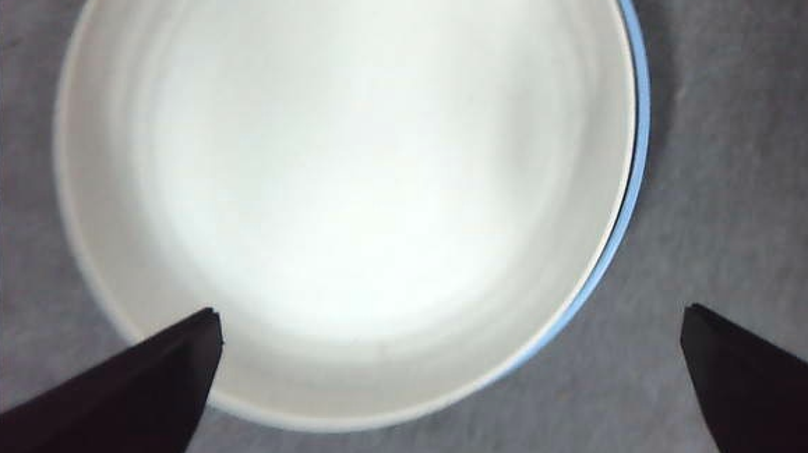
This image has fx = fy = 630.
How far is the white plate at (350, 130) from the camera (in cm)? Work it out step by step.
Physical size ~ 22.5 cm
Opposite edges: (53, 137), (648, 137)
Size in the image = 648 - 53 = 595 px
Depth = focal length * physical size / size in the image = 630 * 22.5 / 595 = 23.8 cm
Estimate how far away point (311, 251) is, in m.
0.248
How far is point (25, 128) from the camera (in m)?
0.291
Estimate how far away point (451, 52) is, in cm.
23.8
